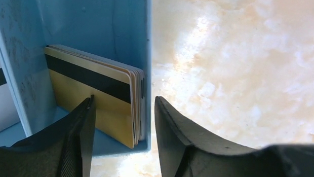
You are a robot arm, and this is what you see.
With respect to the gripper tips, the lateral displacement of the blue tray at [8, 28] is 64 mm to the left.
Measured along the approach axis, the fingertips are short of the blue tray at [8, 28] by 13 mm.
